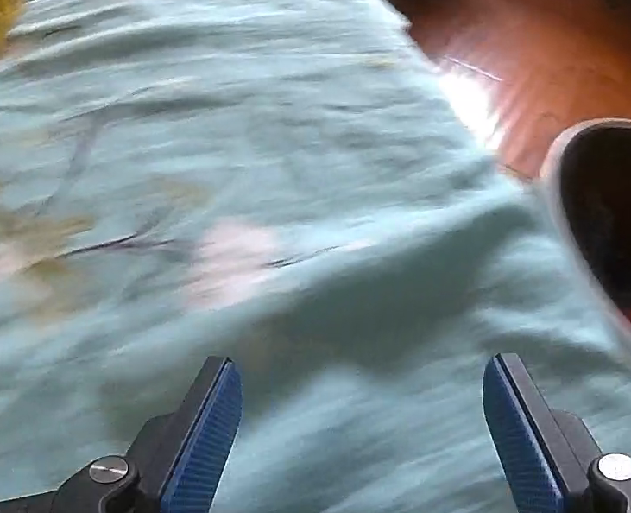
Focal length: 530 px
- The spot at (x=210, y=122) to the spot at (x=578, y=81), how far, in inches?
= 50
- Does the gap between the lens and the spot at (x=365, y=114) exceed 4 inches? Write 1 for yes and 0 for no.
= 1
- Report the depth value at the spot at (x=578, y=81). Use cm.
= 119
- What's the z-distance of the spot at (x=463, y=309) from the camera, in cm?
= 17
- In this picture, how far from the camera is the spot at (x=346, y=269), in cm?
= 16
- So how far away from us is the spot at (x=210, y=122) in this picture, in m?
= 0.22
